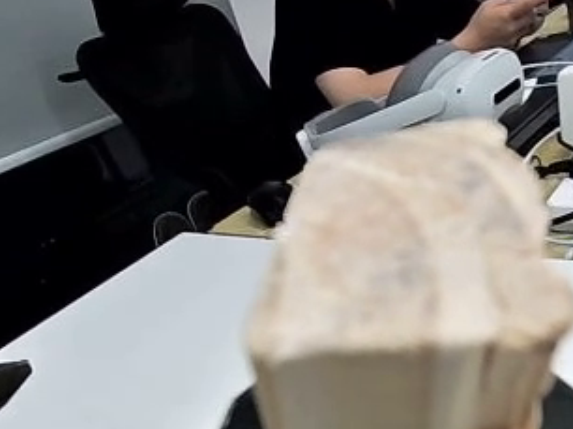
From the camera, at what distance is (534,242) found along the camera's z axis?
0.057 meters

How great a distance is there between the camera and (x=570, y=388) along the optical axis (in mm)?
67

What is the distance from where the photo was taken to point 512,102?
26.64 inches

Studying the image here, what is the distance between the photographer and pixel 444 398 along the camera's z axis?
0.050 m

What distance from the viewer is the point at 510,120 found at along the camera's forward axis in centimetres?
68.1

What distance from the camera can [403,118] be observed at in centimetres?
66.7

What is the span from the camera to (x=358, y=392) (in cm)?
5.2
